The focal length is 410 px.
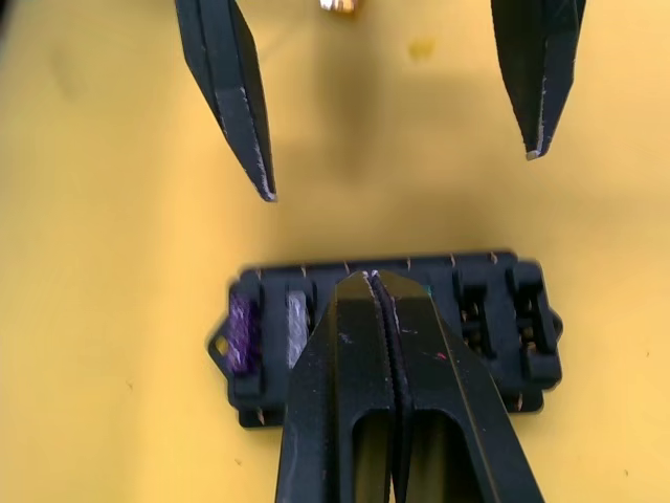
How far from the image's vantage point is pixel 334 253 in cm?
14.5

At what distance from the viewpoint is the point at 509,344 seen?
11.2 centimetres

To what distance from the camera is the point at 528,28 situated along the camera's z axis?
10.4 cm

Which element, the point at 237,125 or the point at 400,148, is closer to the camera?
the point at 237,125

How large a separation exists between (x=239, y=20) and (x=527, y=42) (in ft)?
0.250

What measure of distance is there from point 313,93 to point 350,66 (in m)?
0.020

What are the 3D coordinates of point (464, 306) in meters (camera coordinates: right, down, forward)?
(0.037, 0.016, 0.116)

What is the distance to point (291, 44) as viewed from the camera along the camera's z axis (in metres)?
0.173

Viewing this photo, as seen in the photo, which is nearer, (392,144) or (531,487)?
(531,487)

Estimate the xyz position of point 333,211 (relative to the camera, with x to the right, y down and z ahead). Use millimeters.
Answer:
(0, -14, 149)

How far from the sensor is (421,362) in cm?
6.3

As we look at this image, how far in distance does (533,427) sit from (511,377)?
31 millimetres

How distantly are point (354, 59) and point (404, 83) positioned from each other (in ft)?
0.080

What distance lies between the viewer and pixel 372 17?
0.176 metres

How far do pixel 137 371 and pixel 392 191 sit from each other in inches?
4.26

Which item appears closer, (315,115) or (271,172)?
(271,172)

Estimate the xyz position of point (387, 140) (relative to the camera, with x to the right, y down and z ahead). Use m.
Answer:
(0.021, -0.043, 0.157)

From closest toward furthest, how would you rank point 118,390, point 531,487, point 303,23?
point 531,487
point 118,390
point 303,23

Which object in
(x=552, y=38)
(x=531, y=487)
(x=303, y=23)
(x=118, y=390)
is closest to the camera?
(x=531, y=487)

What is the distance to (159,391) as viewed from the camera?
5.21 inches

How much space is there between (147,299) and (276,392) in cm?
6.3

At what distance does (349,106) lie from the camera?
0.163 metres

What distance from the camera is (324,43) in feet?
0.566
